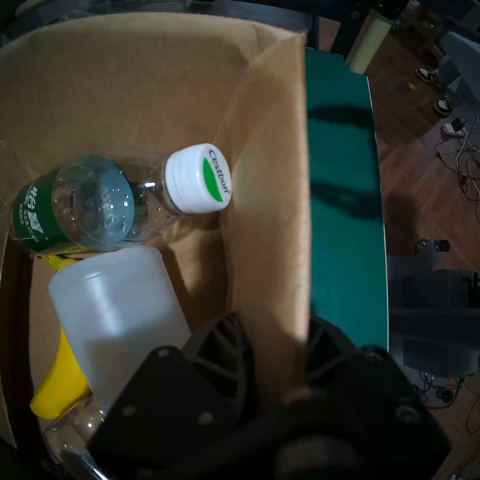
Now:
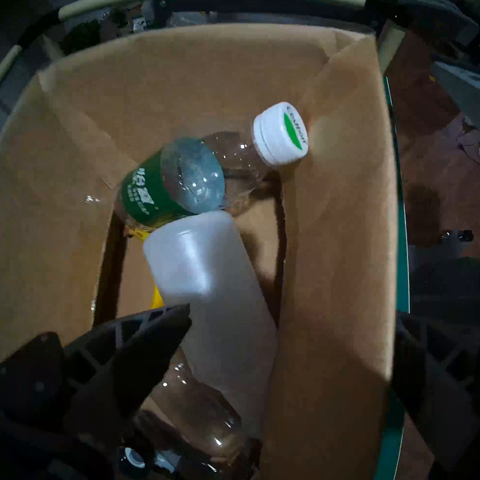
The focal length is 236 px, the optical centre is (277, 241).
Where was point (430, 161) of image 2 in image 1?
[408, 170]
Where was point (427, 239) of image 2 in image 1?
[403, 248]
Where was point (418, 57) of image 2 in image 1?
[400, 64]
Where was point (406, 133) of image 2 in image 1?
[385, 140]
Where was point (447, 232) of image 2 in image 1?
[424, 242]
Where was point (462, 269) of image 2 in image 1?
[440, 282]
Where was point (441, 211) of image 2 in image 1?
[418, 220]
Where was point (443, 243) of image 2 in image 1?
[419, 253]
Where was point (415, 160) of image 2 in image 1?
[392, 168]
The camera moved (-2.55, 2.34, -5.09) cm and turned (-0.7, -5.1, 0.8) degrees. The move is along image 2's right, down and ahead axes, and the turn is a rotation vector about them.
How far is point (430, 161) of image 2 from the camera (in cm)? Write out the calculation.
Match in image 1: (408, 170)
Lens distortion: too large to triangulate
Depth by eye ≈ 122.8 cm
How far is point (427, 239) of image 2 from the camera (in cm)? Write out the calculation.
Match in image 1: (403, 248)
Lens distortion: too large to triangulate
Depth by eye ≈ 110.1 cm
